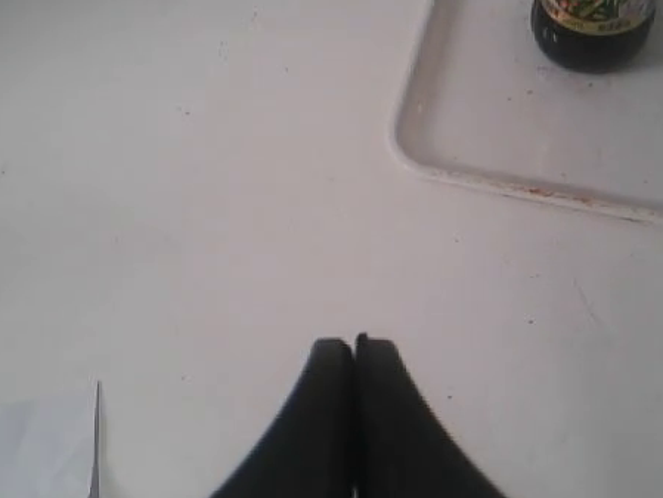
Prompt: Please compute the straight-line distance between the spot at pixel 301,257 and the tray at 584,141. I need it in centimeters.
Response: It's about 17 centimeters.

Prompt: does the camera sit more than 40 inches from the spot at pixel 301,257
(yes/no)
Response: no

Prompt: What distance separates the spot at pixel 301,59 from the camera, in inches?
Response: 17 inches.

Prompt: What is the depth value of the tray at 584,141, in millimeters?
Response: 395 millimeters.

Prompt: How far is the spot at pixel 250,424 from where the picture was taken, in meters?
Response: Depth: 0.34 meters.

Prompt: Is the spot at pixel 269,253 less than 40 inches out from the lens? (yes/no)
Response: yes

